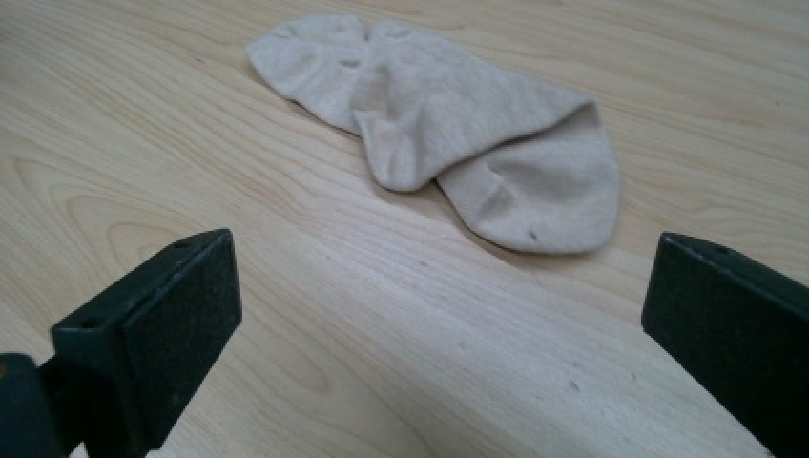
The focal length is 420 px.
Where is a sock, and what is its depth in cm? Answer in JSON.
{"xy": [462, 123], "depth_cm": 17.7}
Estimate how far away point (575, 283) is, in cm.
16.9
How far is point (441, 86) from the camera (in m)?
0.19
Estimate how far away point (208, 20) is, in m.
0.28
